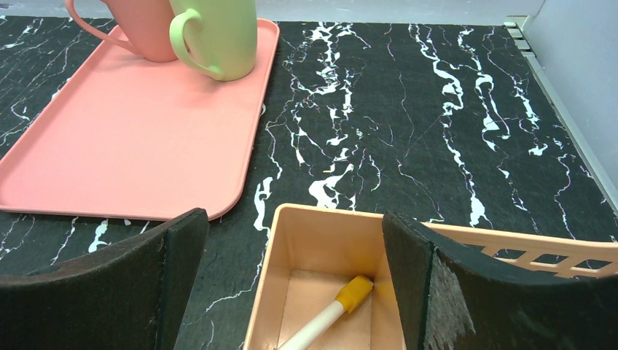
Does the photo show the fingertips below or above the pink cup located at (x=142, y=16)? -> The fingertips appear below the pink cup located at (x=142, y=16) in the photo.
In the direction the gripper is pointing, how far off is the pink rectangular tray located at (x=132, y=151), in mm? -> Still 131 millimeters.
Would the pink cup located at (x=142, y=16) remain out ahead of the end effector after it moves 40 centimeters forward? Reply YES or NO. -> NO.
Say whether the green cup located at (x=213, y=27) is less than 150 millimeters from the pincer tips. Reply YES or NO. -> NO.
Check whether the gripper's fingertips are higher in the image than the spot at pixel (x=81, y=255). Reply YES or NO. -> YES.
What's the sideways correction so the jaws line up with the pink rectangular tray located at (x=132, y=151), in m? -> Something like 0.159 meters left.
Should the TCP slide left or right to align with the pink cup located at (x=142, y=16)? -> left
